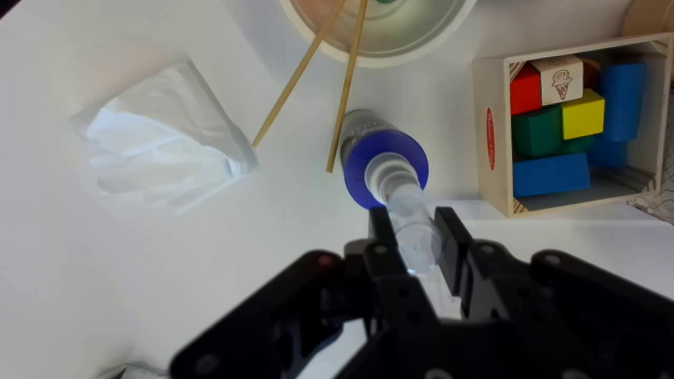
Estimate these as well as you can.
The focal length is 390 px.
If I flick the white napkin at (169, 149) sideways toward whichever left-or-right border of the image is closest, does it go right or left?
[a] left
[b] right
[a] left
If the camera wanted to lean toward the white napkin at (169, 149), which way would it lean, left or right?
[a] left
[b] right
[a] left
